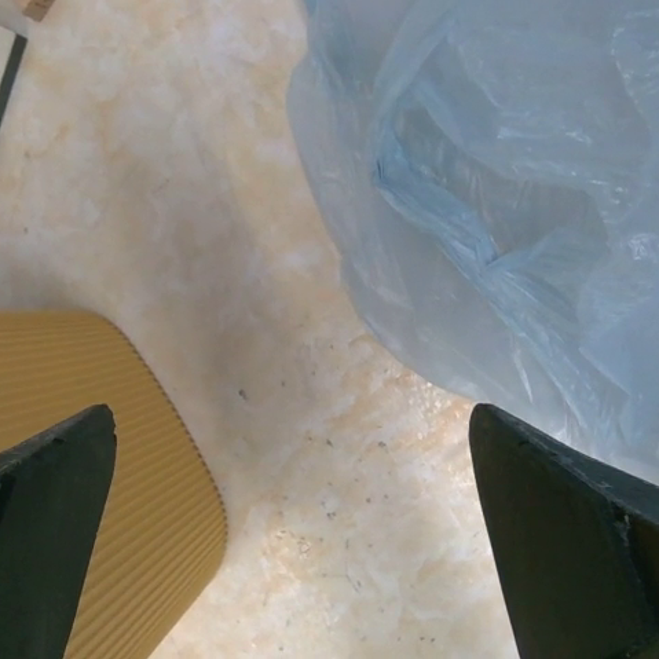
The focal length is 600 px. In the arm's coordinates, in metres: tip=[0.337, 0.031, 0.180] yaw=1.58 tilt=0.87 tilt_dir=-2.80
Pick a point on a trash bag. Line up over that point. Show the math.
Trash bag: pixel (596, 164)
Going straight down, the gripper lands at: (404, 361)
Offset right in the picture ~ 0.070 m
Offset up in the picture ~ 0.064 m
Picture right, in the arm's axes = (cos(yaw), sin(yaw)) = (cos(1.58), sin(1.58)) = (-0.009, 1.000)
Picture up, in the arm's axes = (-sin(yaw), cos(yaw)) = (-1.000, -0.009)
Move = offset right * picture right + offset up * picture up = 0.070 * (-0.009, 1.000) + 0.064 * (-1.000, -0.009) = (-0.065, 0.069) m
New position = tip + move = (0.337, 0.031) + (-0.065, 0.069) = (0.272, 0.100) m
Length of the move = sqrt((-0.065)**2 + 0.069**2) = 0.095 m
Already lined up (within 0.02 m)? 0.095 >= 0.02, so no
